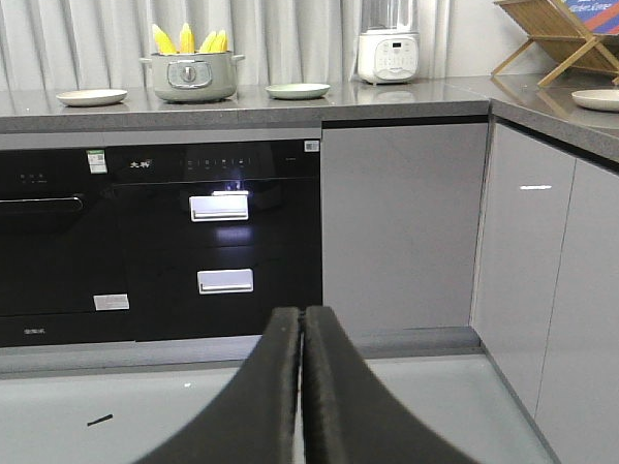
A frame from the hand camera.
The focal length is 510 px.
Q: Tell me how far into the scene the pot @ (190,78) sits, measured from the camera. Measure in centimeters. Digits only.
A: 138.9
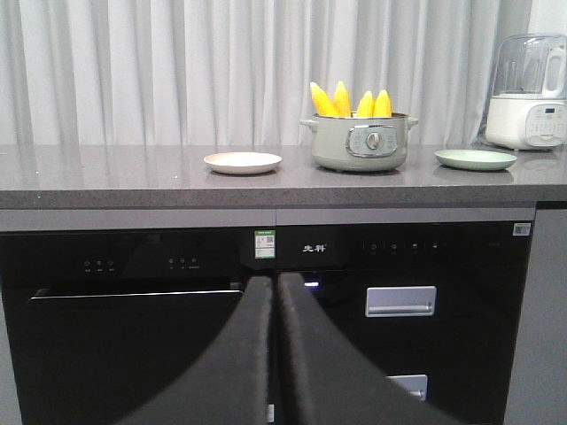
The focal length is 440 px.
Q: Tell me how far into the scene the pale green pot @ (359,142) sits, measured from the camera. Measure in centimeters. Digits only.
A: 99.9
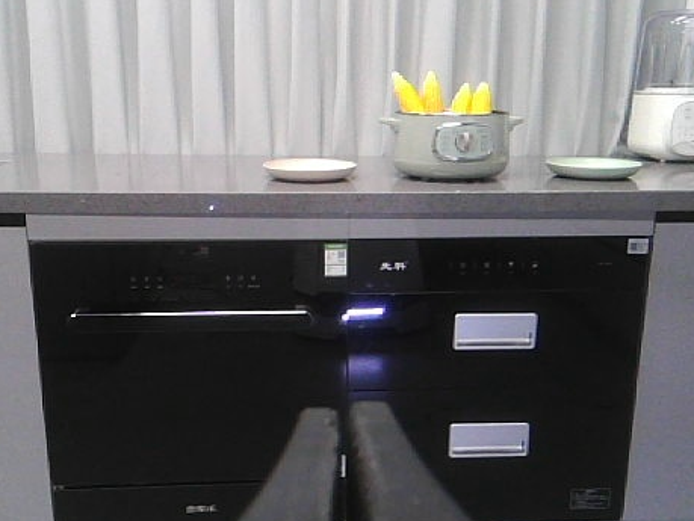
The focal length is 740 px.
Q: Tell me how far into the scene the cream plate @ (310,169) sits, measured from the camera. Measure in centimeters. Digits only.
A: 147.6
